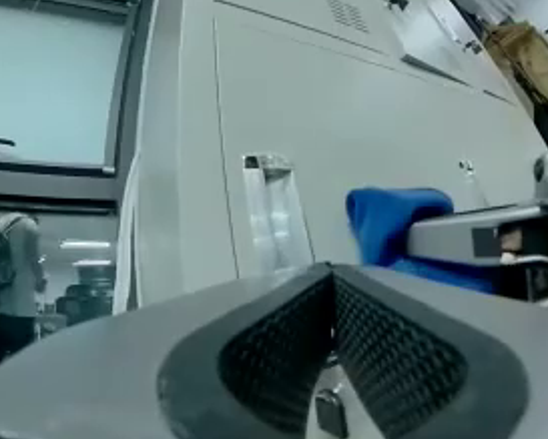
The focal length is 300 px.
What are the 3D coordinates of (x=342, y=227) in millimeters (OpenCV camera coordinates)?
(53, 8, 240)

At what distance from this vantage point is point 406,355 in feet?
0.272

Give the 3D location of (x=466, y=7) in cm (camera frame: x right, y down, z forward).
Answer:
(376.0, -396.6, 411.8)

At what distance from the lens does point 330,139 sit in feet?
0.872

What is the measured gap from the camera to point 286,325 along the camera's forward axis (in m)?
0.097

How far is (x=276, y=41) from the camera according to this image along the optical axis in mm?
277

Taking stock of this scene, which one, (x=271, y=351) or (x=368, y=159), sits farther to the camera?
(x=368, y=159)

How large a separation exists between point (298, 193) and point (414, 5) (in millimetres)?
623

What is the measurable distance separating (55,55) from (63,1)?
27.8 centimetres

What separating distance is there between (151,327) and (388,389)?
6.9 centimetres

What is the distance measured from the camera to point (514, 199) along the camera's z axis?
1.323ft

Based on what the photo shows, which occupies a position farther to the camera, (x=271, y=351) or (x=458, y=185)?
(x=458, y=185)

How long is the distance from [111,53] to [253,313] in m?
1.329

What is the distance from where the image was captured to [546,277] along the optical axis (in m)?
0.166

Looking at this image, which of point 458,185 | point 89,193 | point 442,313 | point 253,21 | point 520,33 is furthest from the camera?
point 520,33

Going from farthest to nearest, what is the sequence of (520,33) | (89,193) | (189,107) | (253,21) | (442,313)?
(520,33) → (89,193) → (253,21) → (189,107) → (442,313)

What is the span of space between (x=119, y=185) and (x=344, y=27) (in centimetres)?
78.4

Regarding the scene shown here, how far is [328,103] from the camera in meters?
0.281

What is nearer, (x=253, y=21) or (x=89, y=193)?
(x=253, y=21)

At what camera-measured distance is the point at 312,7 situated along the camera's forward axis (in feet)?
1.091

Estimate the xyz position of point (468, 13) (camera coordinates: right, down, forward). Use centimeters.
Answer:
(384.6, -389.0, 420.6)

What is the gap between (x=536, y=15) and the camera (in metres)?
3.689

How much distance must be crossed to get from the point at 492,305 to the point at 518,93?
172.1 centimetres
